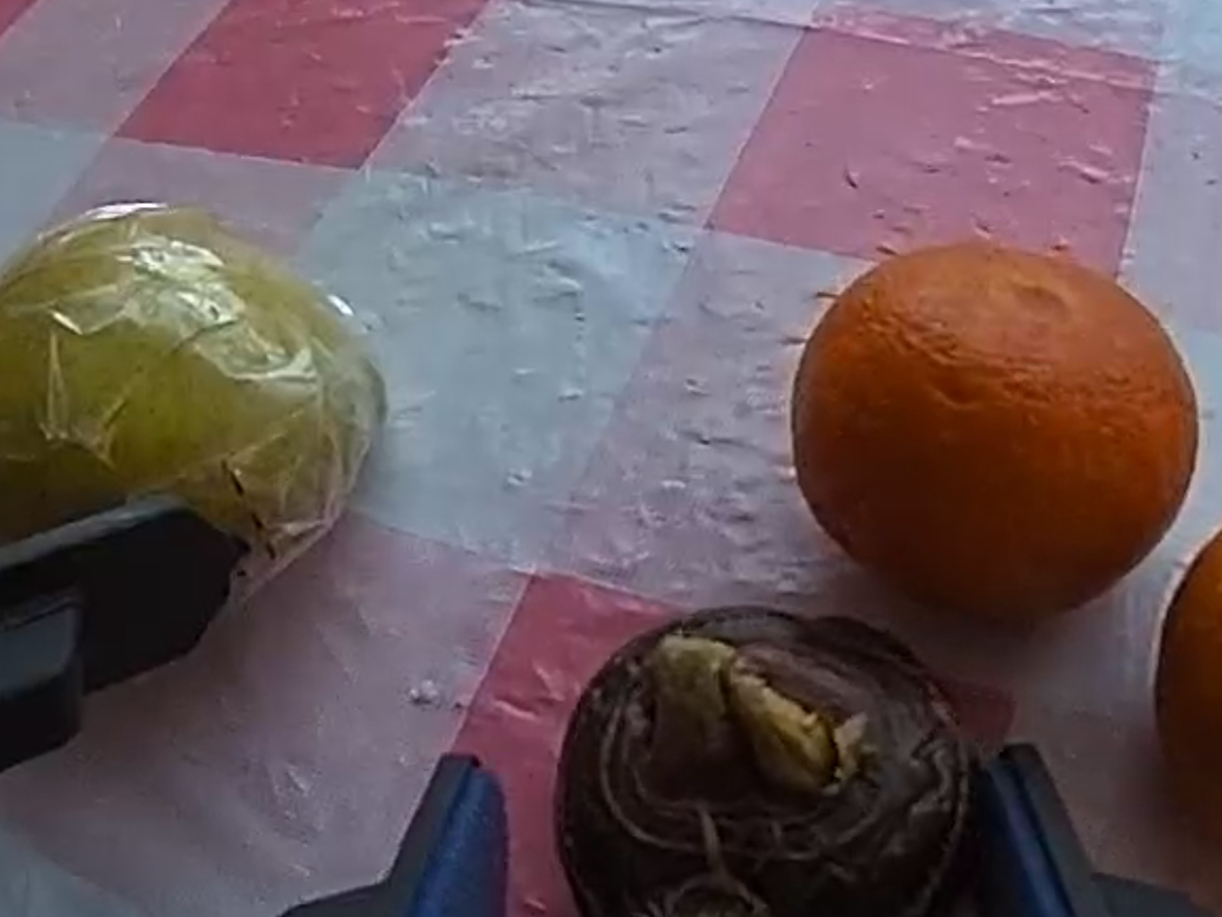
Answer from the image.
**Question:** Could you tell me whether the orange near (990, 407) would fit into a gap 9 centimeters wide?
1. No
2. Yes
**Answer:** 2.

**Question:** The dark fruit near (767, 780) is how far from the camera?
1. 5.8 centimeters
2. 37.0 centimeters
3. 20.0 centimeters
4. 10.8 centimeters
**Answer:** 4.

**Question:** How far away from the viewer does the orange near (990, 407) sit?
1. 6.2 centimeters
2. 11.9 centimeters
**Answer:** 2.

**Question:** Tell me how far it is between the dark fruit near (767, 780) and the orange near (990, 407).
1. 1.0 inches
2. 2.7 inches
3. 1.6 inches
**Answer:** 3.

